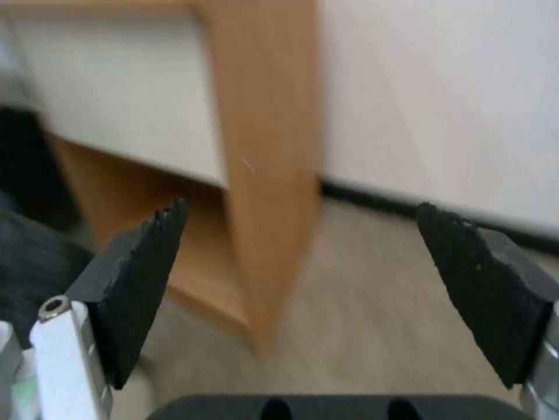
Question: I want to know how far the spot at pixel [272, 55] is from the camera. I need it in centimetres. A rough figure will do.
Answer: 38

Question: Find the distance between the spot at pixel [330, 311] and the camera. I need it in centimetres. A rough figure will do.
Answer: 58

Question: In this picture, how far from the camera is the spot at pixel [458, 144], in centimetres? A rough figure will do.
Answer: 60

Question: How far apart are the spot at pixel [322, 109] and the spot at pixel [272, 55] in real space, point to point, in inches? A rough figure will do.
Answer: 13

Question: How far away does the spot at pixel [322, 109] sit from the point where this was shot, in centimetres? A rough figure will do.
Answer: 70

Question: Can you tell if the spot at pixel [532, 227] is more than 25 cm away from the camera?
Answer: Yes

